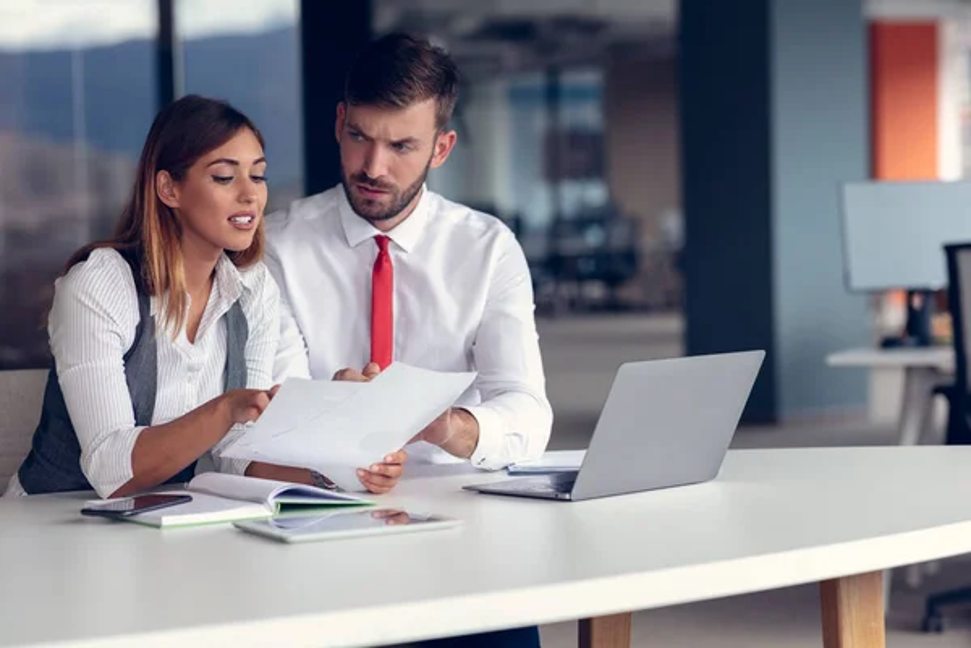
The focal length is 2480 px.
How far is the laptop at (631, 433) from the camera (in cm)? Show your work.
Opposite edges: (467, 488), (764, 353)
Physical size ≈ 37.9 cm
Size in the image = √((764 - 467)² + (488 - 353)²) = 326 px
Depth = focal length × physical size / size in the image = 2480 × 37.9 / 326 = 288.3 cm
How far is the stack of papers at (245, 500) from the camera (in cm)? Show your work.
Opposite edges: (89, 515), (342, 491)
Physical size ≈ 29.1 cm
Size in the image = √((342 - 89)² + (515 - 491)²) = 254 px
Depth = focal length × physical size / size in the image = 2480 × 29.1 / 254 = 284.1 cm
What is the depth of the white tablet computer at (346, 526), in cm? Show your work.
Opposite edges: (244, 532), (439, 516)
Physical size ≈ 21.2 cm
Size in the image = √((439 - 244)² + (532 - 516)²) = 196 px
Depth = focal length × physical size / size in the image = 2480 × 21.2 / 196 = 268.2 cm
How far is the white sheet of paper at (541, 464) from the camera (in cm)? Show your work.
Opposite edges: (508, 465), (583, 460)
Physical size ≈ 9.5 cm
Size in the image = √((583 - 508)² + (465 - 460)²) = 75 px
Depth = focal length × physical size / size in the image = 2480 × 9.5 / 75 = 314.1 cm
